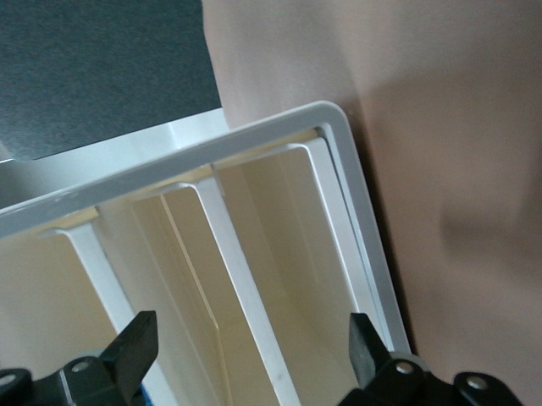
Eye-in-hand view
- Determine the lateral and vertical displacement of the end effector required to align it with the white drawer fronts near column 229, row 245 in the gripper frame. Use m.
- Left by 0.014 m, up by 0.039 m.
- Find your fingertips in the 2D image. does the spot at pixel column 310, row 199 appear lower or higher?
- Higher.
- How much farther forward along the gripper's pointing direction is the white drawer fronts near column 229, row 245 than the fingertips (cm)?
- 2.2 cm.
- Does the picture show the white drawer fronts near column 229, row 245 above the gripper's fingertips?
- Yes.
